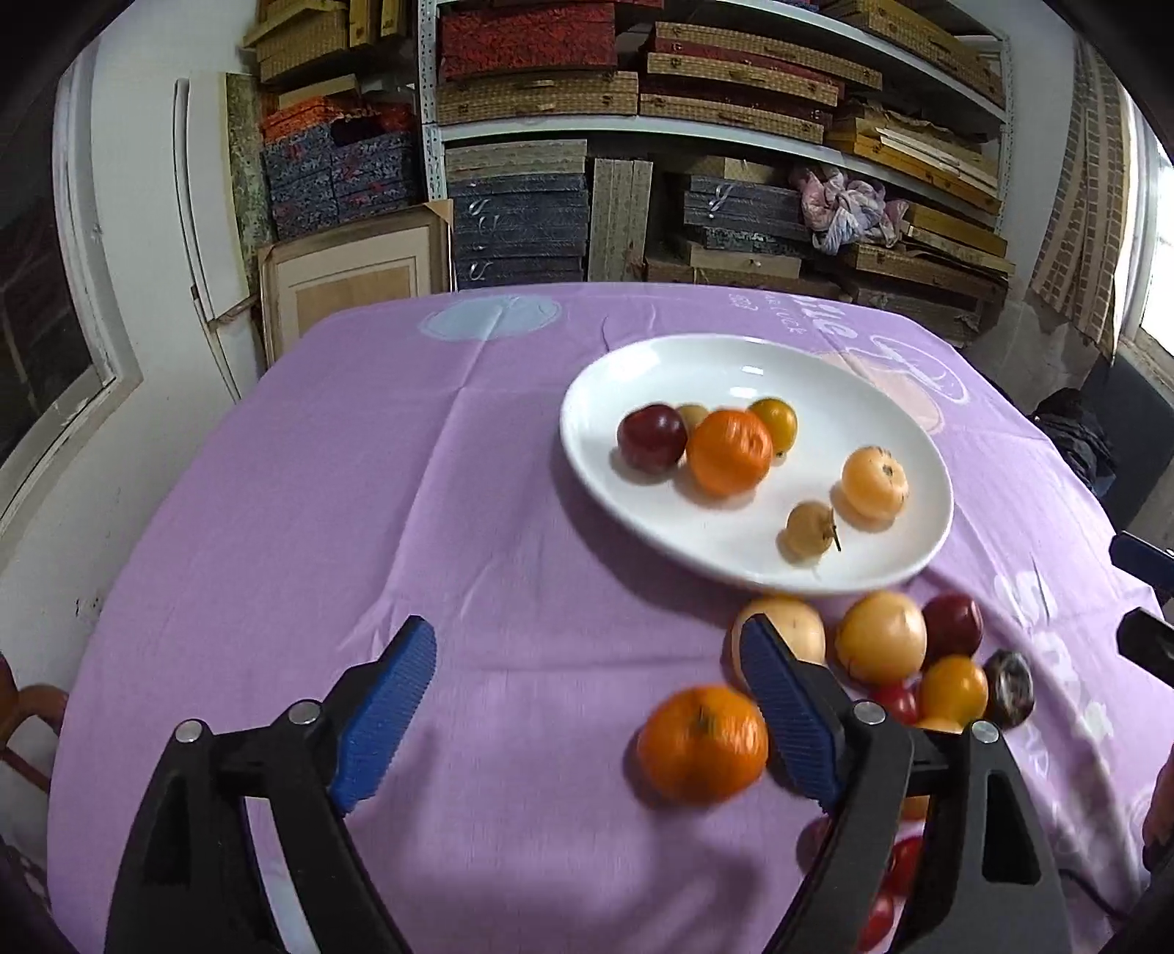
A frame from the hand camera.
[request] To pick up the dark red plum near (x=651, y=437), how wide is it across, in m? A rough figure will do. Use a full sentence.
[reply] In reality, the dark red plum near (x=651, y=437) is 0.04 meters wide.
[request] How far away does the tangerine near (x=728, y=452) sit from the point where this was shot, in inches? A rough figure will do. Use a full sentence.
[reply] The tangerine near (x=728, y=452) has a depth from the camera of 9 inches.
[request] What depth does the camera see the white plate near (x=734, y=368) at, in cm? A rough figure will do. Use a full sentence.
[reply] Along the camera's viewing axis, the white plate near (x=734, y=368) is 35 centimeters out.
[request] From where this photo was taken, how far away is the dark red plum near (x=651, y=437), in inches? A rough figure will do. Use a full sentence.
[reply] The dark red plum near (x=651, y=437) has a depth from the camera of 9 inches.
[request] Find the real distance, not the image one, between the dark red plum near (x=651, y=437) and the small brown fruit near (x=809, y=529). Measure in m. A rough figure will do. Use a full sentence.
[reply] The segment joining the dark red plum near (x=651, y=437) and the small brown fruit near (x=809, y=529) has a length of 0.10 meters.
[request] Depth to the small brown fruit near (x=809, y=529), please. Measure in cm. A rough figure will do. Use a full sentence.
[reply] The range from the camera to the small brown fruit near (x=809, y=529) is 21 centimeters.
